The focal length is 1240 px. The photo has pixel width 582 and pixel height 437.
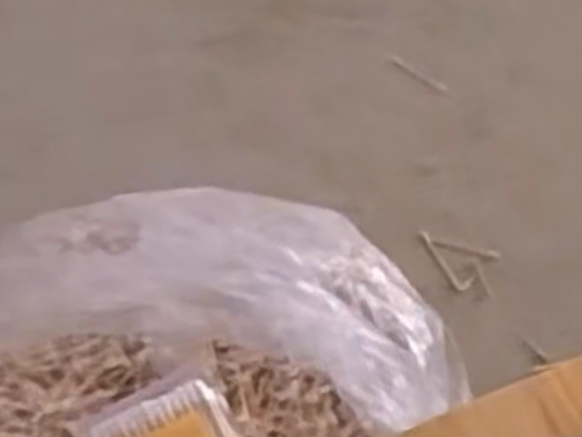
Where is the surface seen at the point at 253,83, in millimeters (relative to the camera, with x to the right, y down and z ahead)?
(-39, -140, 1302)

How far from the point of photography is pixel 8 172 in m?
1.285

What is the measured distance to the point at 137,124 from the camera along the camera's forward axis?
130.4 centimetres

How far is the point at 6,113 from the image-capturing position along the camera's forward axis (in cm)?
131.5

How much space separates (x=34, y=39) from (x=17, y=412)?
519mm

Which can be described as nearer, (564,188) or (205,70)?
(564,188)

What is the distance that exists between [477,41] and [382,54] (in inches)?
5.91

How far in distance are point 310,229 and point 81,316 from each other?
0.699 feet

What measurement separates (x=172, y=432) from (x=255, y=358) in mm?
398

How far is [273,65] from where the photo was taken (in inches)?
51.39

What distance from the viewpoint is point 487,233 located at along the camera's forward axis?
115.5cm

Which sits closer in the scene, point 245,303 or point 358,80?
point 245,303

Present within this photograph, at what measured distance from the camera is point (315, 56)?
1306mm

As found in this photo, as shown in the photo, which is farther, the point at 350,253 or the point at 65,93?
the point at 65,93

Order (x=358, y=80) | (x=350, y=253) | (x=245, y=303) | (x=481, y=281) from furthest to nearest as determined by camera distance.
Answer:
(x=358, y=80) > (x=481, y=281) > (x=350, y=253) > (x=245, y=303)

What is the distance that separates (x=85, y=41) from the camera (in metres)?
1.330

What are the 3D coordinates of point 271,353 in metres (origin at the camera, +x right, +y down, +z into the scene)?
(-0.014, 0.100, 0.922)

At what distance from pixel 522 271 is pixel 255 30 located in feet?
1.322

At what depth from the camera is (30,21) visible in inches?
53.06

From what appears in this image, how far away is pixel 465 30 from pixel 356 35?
14.3 centimetres

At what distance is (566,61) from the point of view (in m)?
1.377

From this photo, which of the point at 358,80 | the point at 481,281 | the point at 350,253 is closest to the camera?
the point at 350,253

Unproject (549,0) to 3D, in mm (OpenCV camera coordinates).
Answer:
(289, -244, 1368)
